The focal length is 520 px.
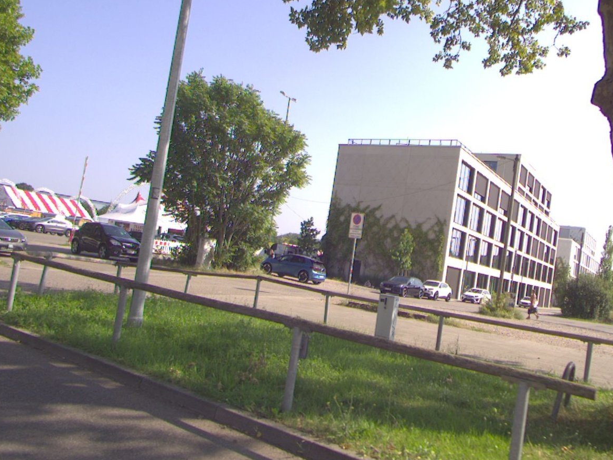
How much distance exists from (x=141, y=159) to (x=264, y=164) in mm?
5537

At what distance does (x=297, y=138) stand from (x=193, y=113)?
5694 millimetres

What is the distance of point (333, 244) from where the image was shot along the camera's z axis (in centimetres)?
5687

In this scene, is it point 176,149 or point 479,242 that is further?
point 479,242

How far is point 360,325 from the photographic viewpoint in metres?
12.0

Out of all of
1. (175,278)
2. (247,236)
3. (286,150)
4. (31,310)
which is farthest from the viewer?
(247,236)

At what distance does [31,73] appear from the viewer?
2585 cm

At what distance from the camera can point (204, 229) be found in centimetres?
2822

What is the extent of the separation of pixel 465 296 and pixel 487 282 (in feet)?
47.6

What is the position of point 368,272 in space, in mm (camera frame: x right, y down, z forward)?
(6514, 4292, 53815)

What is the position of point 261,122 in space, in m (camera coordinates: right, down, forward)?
(-2.04, -4.89, 25.37)

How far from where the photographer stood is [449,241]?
49188mm

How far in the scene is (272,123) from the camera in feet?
86.4

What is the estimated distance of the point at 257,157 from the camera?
26667 mm

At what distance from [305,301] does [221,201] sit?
12020mm

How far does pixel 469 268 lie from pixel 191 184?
3718 centimetres

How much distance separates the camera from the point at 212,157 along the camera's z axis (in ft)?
103

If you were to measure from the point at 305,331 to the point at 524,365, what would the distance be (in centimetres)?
403

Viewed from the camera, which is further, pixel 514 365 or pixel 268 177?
pixel 268 177

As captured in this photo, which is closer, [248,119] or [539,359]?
[539,359]

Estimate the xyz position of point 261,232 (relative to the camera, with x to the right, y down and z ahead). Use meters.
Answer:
(-2.47, 0.14, 30.33)

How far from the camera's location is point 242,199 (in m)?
26.5

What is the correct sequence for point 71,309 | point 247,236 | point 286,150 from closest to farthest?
point 71,309 < point 286,150 < point 247,236
